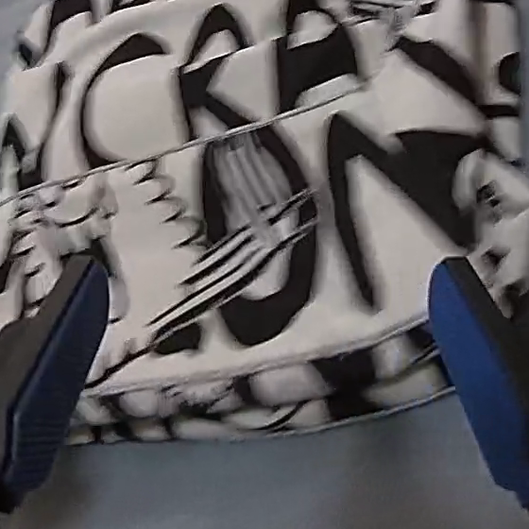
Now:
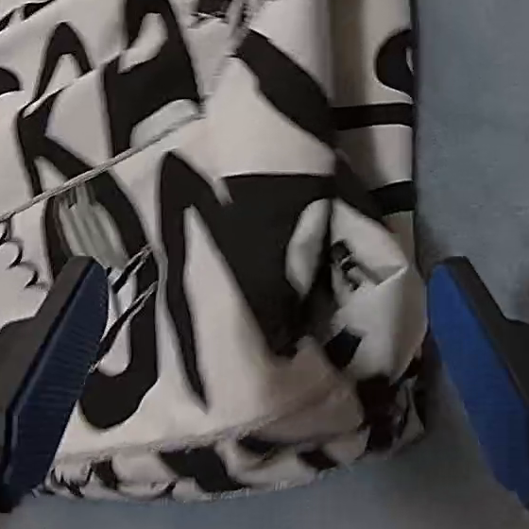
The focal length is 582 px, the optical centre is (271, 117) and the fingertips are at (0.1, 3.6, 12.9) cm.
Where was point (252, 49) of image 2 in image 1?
[409, 47]
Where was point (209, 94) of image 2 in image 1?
[374, 74]
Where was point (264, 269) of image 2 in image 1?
[434, 198]
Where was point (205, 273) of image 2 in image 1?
[373, 204]
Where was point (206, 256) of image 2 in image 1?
[375, 192]
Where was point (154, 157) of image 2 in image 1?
[321, 116]
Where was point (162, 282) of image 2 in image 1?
[325, 216]
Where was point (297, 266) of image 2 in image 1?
[464, 194]
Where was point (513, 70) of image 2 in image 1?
out of view
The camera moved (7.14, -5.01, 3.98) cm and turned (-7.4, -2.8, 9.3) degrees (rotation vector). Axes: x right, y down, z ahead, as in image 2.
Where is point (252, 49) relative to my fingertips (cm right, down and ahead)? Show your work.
Same point in image 1: (409, 47)
Lens distortion: small
Without the rotation = (409, 47) rotated by (7.4, 2.8, -9.3) degrees = (424, -57)
Shift in x = 424 - 252 = 172 px
Pixels from centre = 424 - 271 = 153 px
Depth = (focal length * move right - pixels from centre * move ahead) / shift = (582 * 7.14 - 153 * 3.98) / 172 = (4155.48 - 608.94) / 172 = 3546.54 / 172 = 20.6 cm
Right of the camera = (x - centre x) * depth / focal length = (252 - 271) * 20.6 / 582 = -0.7 cm
Down from the camera = (y - centre y) * depth / focal length = (49 - 117) * 20.6 / 582 = -2.4 cm
Offset = (right, down, depth) - fingertips = (-0.7, -2.4, 20.6) - (0.1, 3.6, 12.9) = (-0.8, -6.0, 7.7) cm
Between the fingers? no
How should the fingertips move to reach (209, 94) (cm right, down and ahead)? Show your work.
Same point in image 1: (374, 74)
Lens distortion: small
Without the rotation = (374, 74) rotated by (7.4, 2.8, -9.3) degrees = (391, -22)
Shift in x = 391 - 209 = 182 px
Pixels from centre = 391 - 271 = 120 px
Depth = (focal length * move right - pixels from centre * move ahead) / shift = (582 * 7.14 - 120 * 3.98) / 182 = (4155.48 - 477.6) / 182 = 3677.88 / 182 = 20.2 cm
Right of the camera = (x - centre x) * depth / focal length = (209 - 271) * 20.2 / 582 = -2.2 cm
Down from the camera = (y - centre y) * depth / focal length = (94 - 117) * 20.2 / 582 = -0.8 cm
Offset = (right, down, depth) - fingertips = (-2.2, -0.8, 20.2) - (0.1, 3.6, 12.9) = (-2.3, -4.4, 7.3) cm
Between the fingers? no
